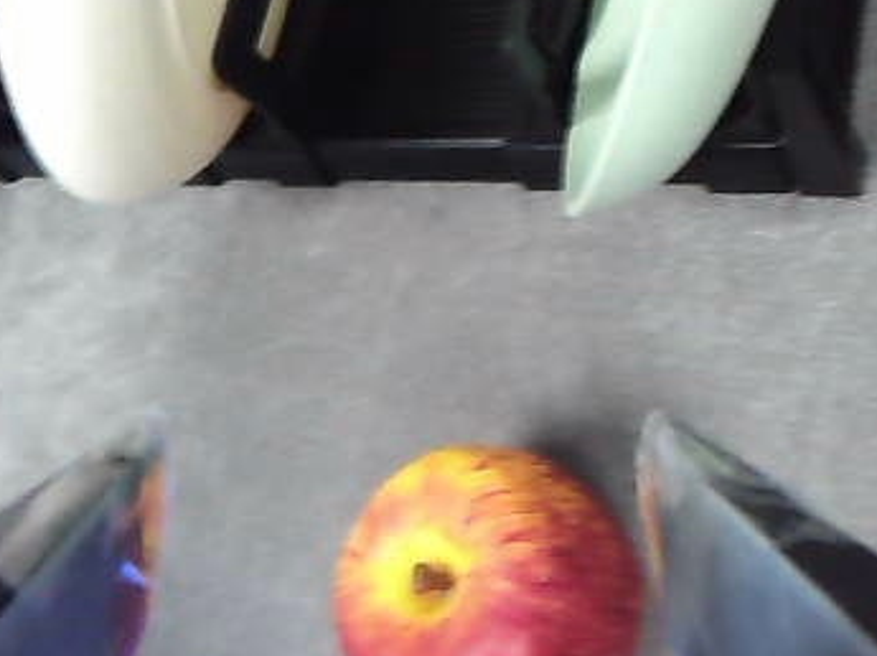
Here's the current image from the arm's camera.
Q1. how to center the jaws on the apple? left or right, up or down, how much
A1. 1.8 cm right and 9.8 cm down.

Q2. Depth estimate for the apple, please.
A2. 25.9 cm.

